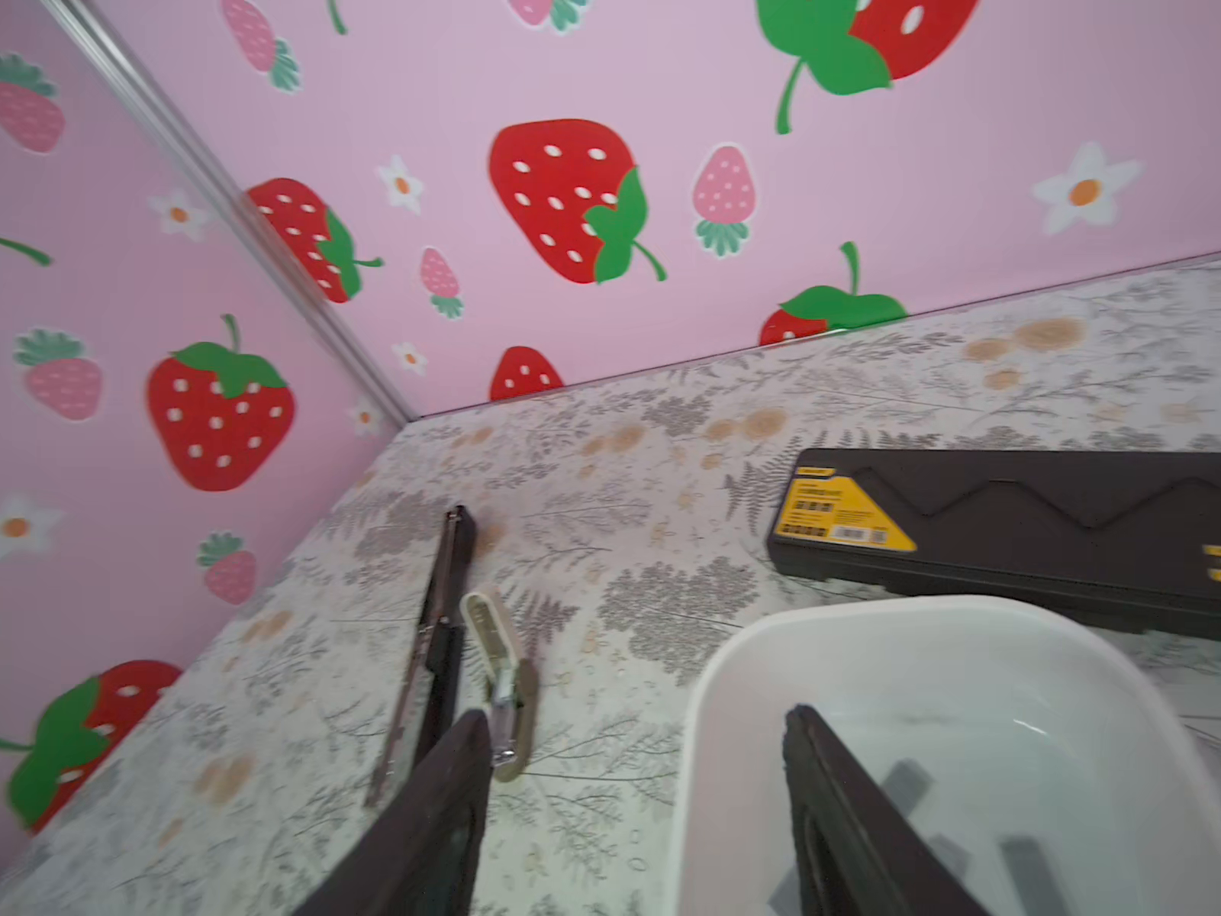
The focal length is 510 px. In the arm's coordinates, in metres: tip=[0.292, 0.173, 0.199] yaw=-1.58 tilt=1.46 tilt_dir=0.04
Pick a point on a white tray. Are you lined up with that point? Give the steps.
White tray: pixel (714, 674)
Going straight down, the gripper lands: below the picture
Gap right in the picture ≈ -0.015 m
Gap up in the picture ≈ 0.090 m
Picture right, in the arm's axes = (cos(yaw), sin(yaw)) = (cos(-1.58), sin(-1.58)) = (-0.009, -1.000)
Picture up, in the arm's axes = (-sin(yaw), cos(yaw)) = (1.000, -0.009)
Move = gap right × picture right + gap up × picture up = -0.015 × (-0.009, -1.000) + 0.090 × (1.000, -0.009) = (0.090, 0.014) m
Goal = tip + move = (0.292, 0.173) + (0.090, 0.014) = (0.382, 0.187) m
Distance to move = √(0.090² + 0.014²) = 0.091 m
Lined up (within 0.02 m)? 0.091 ≥ 0.02, so no
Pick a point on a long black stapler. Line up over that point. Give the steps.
Long black stapler: pixel (438, 634)
Going straight down, the gripper lands: below the picture
Gap right in the picture ≈ -0.243 m
Gap up in the picture ≈ 0.212 m
Picture right, in the arm's axes = (cos(yaw), sin(yaw)) = (cos(-1.58), sin(-1.58)) = (-0.009, -1.000)
Picture up, in the arm's axes = (-sin(yaw), cos(yaw)) = (1.000, -0.009)
Move = gap right × picture right + gap up × picture up = -0.243 × (-0.009, -1.000) + 0.212 × (1.000, -0.009) = (0.214, 0.241) m
Goal = tip + move = (0.292, 0.173) + (0.214, 0.241) = (0.506, 0.414) m
Distance to move = √(0.214² + 0.241²) = 0.322 m
Lined up already (within 0.02 m)? 0.322 ≥ 0.02, so no
